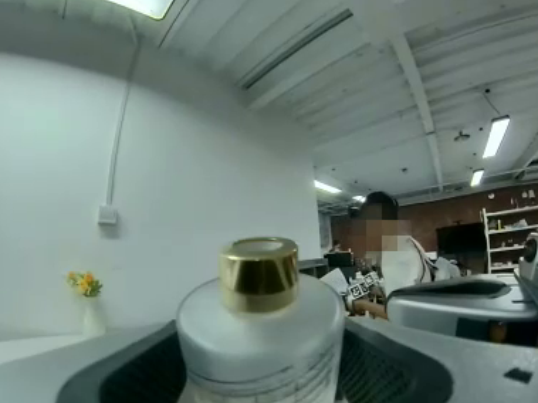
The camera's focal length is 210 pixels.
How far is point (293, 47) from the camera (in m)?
1.306
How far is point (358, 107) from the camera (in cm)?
200.9
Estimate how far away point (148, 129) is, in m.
1.112
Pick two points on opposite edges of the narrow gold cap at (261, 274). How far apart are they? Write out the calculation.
True span ≈ 2.6 cm
Edges: (220, 274), (297, 274)
Apparent span = 297 - 220 = 77 px
